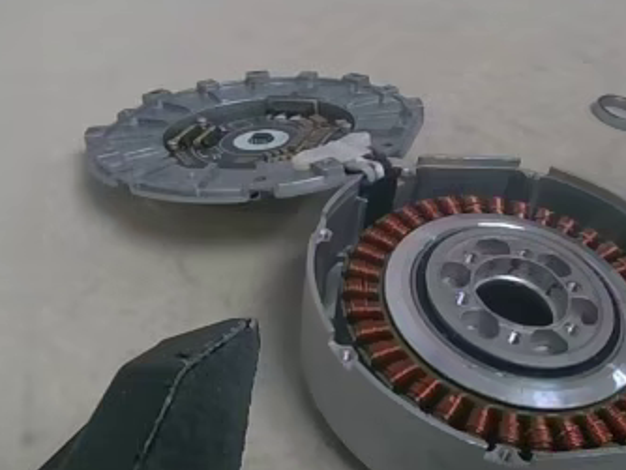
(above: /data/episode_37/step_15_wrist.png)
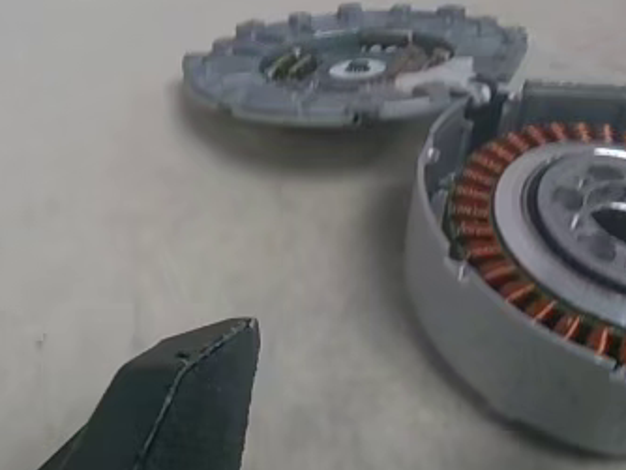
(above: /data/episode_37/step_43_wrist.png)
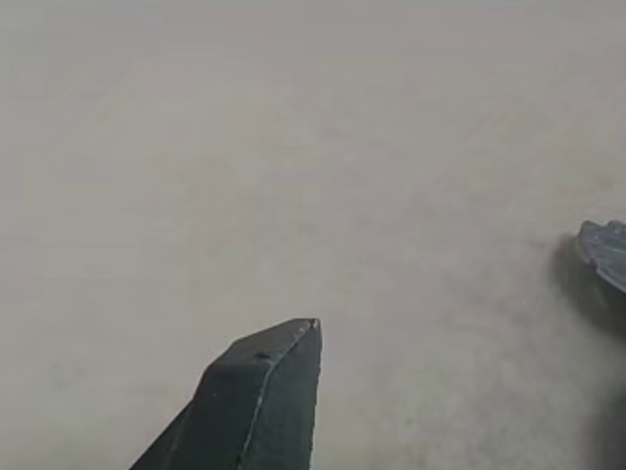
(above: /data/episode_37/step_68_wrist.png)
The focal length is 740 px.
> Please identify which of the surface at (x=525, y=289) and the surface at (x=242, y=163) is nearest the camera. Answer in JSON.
{"estimate": "surface at (x=525, y=289)"}
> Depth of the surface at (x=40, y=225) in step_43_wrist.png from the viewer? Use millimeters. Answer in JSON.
{"estimate_mm": 149}
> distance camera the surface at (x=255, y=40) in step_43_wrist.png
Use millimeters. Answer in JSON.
{"estimate_mm": 189}
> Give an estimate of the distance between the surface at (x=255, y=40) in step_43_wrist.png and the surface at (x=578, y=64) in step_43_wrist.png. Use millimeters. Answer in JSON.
{"estimate_mm": 90}
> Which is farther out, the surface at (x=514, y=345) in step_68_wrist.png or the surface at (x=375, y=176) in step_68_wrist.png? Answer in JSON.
{"estimate": "surface at (x=375, y=176) in step_68_wrist.png"}
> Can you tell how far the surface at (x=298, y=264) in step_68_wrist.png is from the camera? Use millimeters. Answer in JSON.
{"estimate_mm": 207}
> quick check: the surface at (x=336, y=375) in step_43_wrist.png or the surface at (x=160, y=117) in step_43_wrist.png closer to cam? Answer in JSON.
{"estimate": "surface at (x=336, y=375) in step_43_wrist.png"}
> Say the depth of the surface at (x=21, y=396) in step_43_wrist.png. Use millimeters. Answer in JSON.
{"estimate_mm": 120}
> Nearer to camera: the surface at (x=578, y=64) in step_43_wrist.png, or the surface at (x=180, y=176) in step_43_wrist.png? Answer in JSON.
{"estimate": "surface at (x=180, y=176) in step_43_wrist.png"}
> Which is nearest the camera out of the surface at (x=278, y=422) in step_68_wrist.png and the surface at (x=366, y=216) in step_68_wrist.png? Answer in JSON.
{"estimate": "surface at (x=278, y=422) in step_68_wrist.png"}
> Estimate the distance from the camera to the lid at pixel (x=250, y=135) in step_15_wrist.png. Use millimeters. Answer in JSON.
{"estimate_mm": 180}
